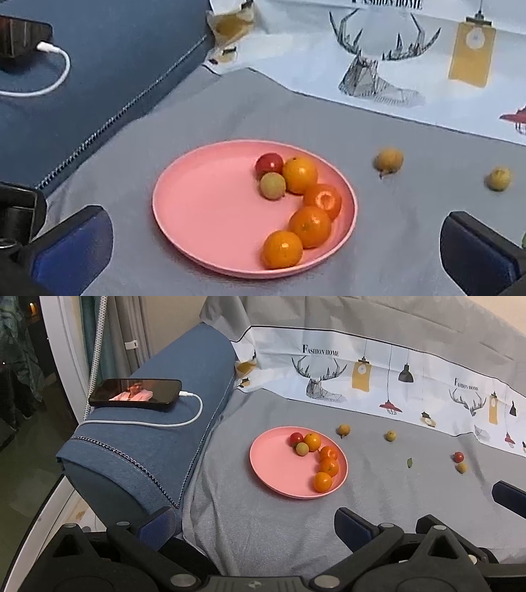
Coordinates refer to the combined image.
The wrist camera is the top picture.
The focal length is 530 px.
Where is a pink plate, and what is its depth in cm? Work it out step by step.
Location: (205, 210)
Edge pixels: (152, 209), (358, 209)
Apparent span = 358 - 152 = 206 px
Real span ≈ 20.0 cm
Distance = focal length * real span / apparent span = 530 * 20.0 / 206 = 51.5 cm
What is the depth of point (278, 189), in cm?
53.7
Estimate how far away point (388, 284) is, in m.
0.444
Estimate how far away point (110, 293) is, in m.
0.418
